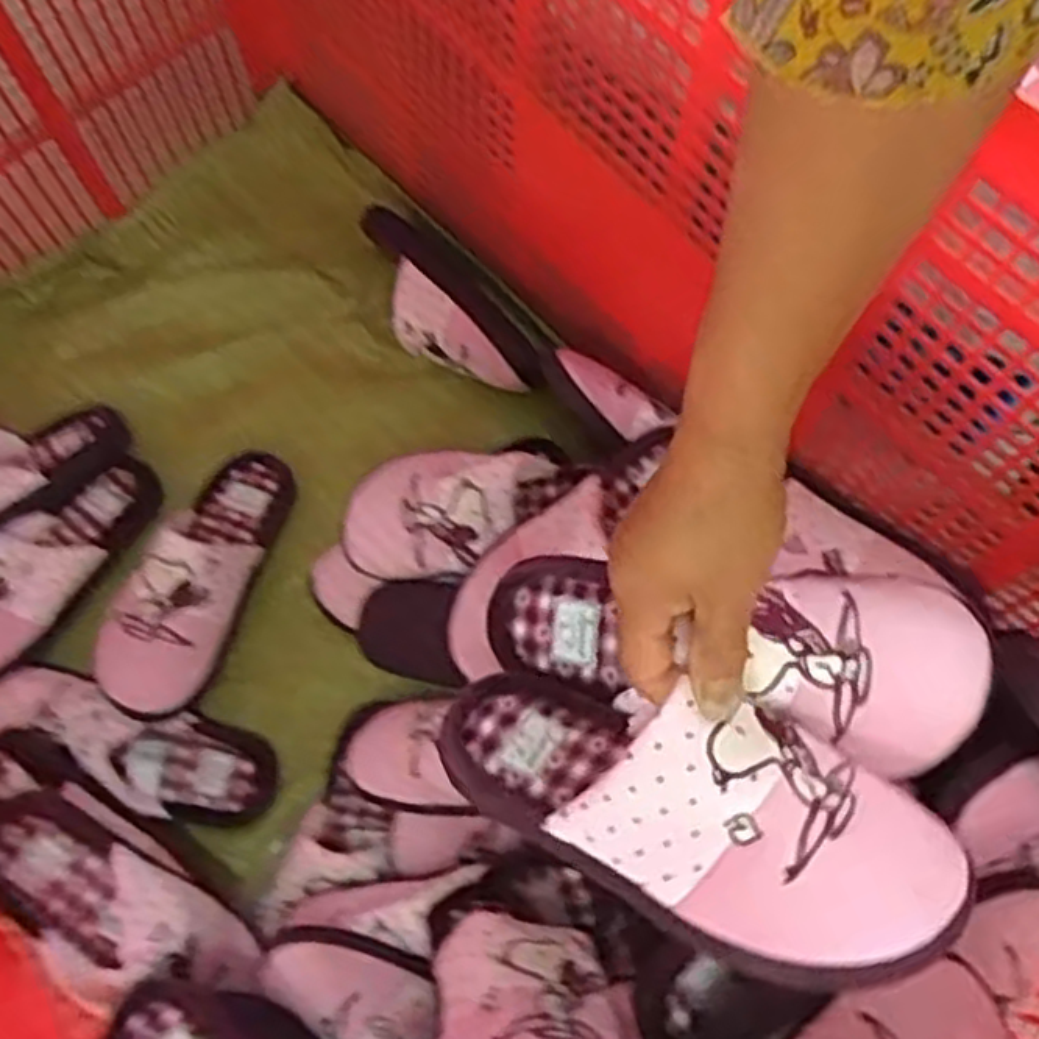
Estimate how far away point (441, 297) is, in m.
0.89
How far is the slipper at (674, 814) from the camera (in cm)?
45.8
